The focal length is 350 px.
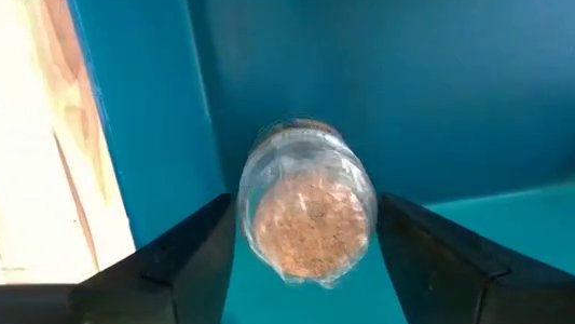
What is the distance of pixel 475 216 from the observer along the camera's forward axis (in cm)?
14.5

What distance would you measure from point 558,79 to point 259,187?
0.13 m

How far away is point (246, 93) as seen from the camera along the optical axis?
0.14 metres

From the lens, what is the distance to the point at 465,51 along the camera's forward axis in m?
0.14

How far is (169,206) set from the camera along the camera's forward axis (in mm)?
101

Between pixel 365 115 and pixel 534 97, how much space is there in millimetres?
68

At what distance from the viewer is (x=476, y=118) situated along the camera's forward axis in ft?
0.47

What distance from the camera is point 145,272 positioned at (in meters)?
0.06

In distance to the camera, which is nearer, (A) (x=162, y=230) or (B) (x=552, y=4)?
(A) (x=162, y=230)

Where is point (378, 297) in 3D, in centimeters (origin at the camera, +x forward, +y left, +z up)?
(10.9, -2.8, -4.1)

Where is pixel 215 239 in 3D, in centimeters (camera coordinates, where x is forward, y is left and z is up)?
(8.1, 1.7, -1.8)

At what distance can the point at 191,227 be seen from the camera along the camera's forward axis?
0.266 feet

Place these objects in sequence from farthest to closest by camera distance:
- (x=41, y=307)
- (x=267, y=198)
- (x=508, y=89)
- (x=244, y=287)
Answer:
(x=508, y=89) → (x=244, y=287) → (x=267, y=198) → (x=41, y=307)

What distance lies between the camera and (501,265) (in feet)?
0.22

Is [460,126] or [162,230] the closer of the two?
[162,230]

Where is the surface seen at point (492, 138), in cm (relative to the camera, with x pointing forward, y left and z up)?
(14.5, -8.4, 1.0)

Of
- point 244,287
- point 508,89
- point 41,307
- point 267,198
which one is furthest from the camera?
point 508,89

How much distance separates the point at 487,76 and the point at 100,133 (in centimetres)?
15.7

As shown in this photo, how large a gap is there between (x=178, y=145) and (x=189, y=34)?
4.7 cm

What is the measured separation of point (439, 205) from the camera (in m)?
0.15

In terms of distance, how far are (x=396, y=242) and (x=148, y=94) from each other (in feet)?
0.26
